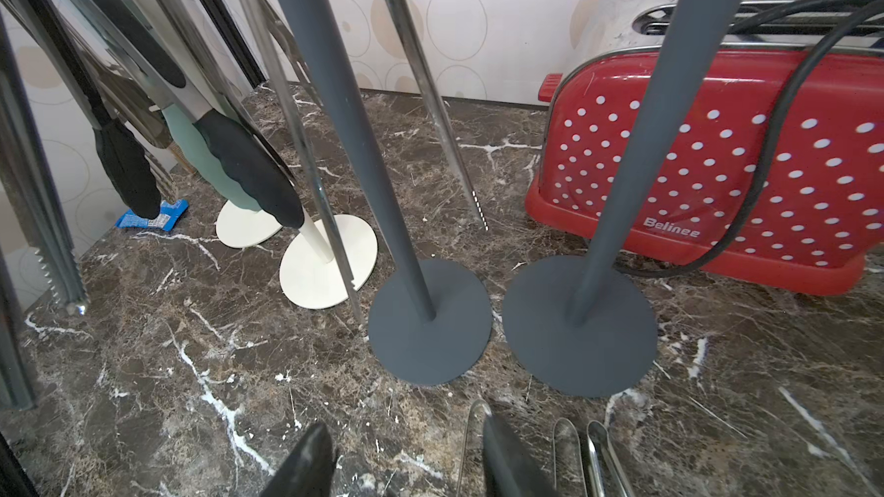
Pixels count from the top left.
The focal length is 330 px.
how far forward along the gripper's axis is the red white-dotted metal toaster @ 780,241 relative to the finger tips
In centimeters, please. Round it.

About 19 centimeters

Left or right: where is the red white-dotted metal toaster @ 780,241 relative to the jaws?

Right

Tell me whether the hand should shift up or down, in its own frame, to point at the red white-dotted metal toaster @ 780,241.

Down

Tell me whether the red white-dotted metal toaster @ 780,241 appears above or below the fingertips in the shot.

Above

